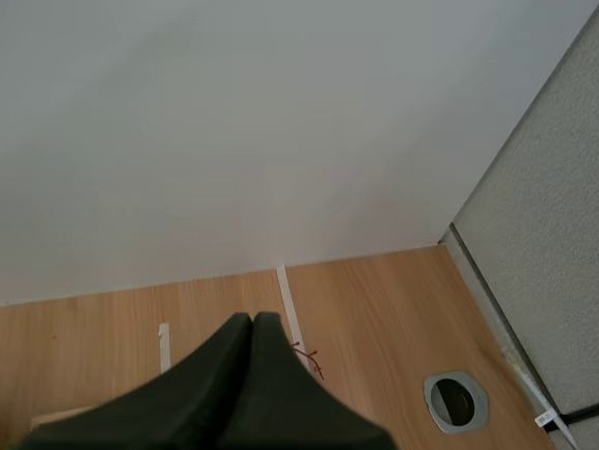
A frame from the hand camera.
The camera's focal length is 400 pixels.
From the viewpoint of this photo, pixel x=193, y=365 is 8.0cm away.
In camera coordinates, pixel x=444, y=238 has a depth of 63.1cm.
Of pixel x=582, y=303 and pixel x=387, y=229, nearest the camera position is pixel x=582, y=303.
From the look of it, pixel x=62, y=65 is 28.3cm from the camera.
The range from the camera to pixel x=119, y=245 is 46.0cm.
The real-world distance between pixel x=444, y=238 and pixel x=62, y=65 is approximately 54.5cm.
